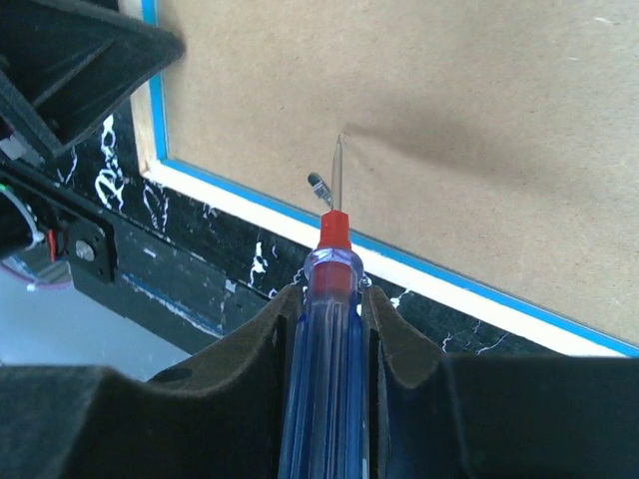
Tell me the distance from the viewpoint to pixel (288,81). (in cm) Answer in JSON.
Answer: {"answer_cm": 21.6}
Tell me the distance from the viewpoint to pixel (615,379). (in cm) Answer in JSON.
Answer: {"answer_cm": 3.1}
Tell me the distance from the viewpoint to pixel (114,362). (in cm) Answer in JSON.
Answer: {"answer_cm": 50.5}
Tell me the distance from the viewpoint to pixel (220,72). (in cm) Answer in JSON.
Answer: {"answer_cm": 23.3}
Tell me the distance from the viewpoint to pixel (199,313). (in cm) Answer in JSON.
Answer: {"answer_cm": 37.6}
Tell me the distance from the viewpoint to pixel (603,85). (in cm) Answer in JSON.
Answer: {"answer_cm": 15.5}
